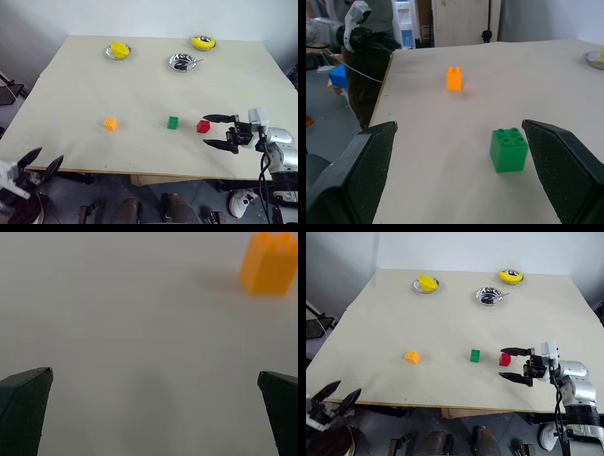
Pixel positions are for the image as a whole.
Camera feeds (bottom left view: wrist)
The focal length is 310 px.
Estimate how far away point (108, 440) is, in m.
0.135
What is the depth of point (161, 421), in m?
0.143
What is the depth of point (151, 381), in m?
0.162
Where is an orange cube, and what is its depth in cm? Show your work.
Position in the image: (271, 260)
Edge pixels: (244, 253), (296, 270)
Apparent size = √((296 − 244)² + (270 − 253)²) = 55 px
Physical size ≈ 4.2 cm
Depth = focal length × physical size ÷ apparent size = 310 × 4.2 ÷ 55 = 23.7 cm
